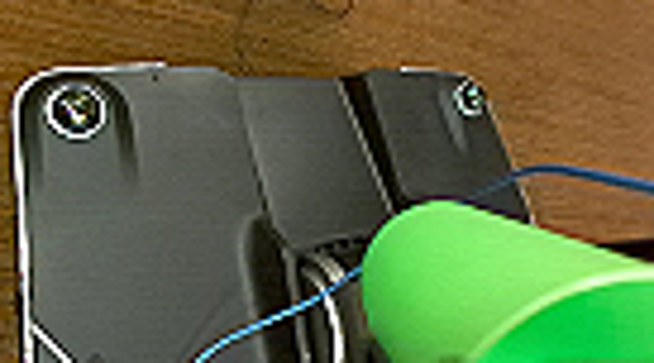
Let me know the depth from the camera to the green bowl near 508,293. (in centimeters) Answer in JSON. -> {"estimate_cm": 13.4}
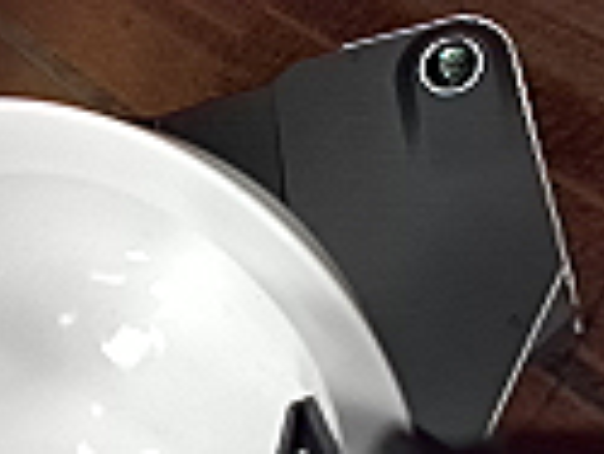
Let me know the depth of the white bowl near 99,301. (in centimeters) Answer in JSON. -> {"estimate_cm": 14.6}
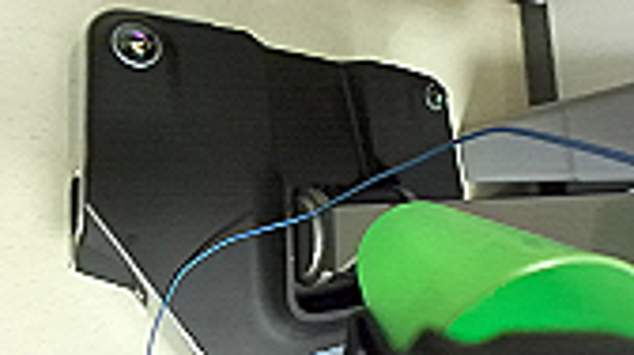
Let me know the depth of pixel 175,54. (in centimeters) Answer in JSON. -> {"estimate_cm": 43.6}
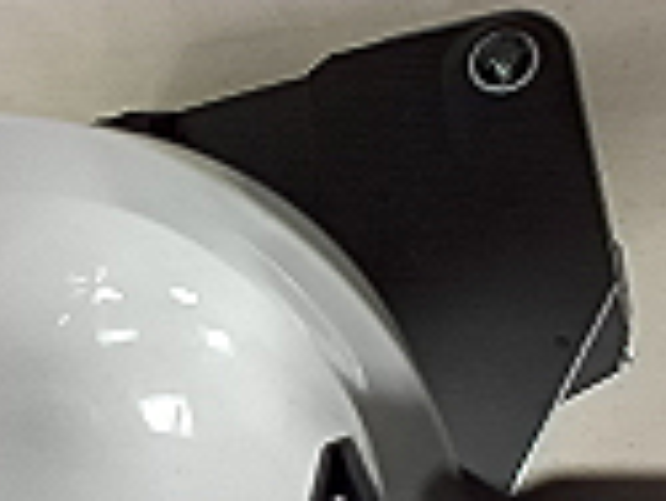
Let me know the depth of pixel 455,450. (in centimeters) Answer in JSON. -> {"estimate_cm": 36.9}
